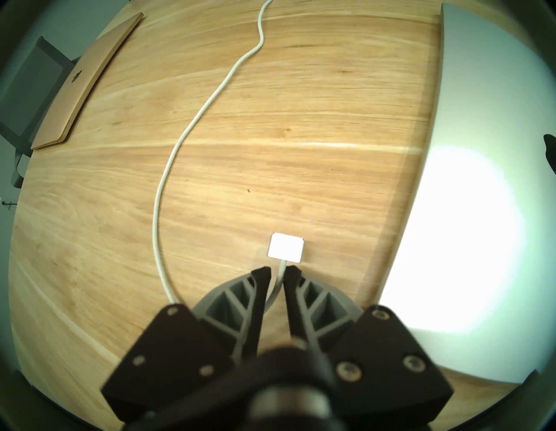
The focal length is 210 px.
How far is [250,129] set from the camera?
16.8 cm

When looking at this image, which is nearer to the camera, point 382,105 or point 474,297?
point 474,297

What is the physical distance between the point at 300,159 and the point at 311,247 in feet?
0.206

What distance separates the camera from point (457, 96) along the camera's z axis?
0.380 feet

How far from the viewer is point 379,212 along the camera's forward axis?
0.420 ft

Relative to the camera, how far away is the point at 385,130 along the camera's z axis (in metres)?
0.140

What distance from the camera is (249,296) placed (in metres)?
0.092

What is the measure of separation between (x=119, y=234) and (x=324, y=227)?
179 millimetres

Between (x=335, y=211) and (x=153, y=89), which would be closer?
(x=335, y=211)

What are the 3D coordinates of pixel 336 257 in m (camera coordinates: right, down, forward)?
(0.037, 0.027, 0.128)

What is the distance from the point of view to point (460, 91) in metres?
0.116

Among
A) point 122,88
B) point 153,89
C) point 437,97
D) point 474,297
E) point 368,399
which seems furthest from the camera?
point 122,88

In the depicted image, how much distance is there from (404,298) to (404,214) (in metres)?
0.051

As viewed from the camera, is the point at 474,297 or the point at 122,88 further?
the point at 122,88

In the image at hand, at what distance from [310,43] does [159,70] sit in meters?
0.187

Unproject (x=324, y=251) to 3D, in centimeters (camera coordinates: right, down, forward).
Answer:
(3.0, 2.3, 13.0)

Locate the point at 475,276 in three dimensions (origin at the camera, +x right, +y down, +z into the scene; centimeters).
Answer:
(10.4, 3.3, 9.2)

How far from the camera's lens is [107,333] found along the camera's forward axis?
0.511 ft

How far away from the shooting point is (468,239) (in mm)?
97

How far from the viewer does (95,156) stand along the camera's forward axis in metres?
0.221

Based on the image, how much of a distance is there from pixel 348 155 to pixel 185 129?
0.481 ft

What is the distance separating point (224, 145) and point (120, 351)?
0.640 ft

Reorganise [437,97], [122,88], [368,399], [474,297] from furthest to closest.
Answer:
[122,88]
[437,97]
[474,297]
[368,399]
